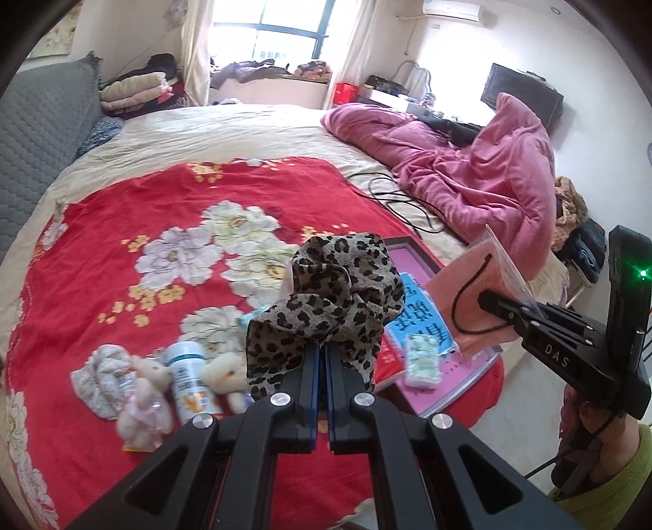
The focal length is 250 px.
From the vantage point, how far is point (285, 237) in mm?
468

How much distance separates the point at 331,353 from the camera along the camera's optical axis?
108mm

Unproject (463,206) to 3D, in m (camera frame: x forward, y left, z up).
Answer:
(0.591, -0.387, 0.218)

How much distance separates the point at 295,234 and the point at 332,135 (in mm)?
827

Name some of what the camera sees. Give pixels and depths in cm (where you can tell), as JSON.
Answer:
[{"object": "red blanket", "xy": [102, 253]}, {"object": "leopard-print scrunchie", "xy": [330, 302], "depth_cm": 12.1}]

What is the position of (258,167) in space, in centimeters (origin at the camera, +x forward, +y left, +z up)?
(61.7, 17.8, 32.3)

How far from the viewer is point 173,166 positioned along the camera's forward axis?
0.50 metres

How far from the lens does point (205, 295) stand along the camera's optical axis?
1.100ft

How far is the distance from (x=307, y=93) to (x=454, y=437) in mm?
3302

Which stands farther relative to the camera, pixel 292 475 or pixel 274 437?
pixel 292 475

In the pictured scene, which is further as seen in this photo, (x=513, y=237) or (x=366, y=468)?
(x=513, y=237)

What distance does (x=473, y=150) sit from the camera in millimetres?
593

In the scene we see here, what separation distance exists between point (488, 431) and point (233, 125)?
176.5cm

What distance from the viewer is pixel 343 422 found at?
0.236ft

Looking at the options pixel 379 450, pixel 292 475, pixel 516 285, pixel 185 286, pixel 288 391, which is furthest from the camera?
pixel 185 286

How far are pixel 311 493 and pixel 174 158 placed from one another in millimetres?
894

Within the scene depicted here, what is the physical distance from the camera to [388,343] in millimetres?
264

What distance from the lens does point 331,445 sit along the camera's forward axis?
6.6cm
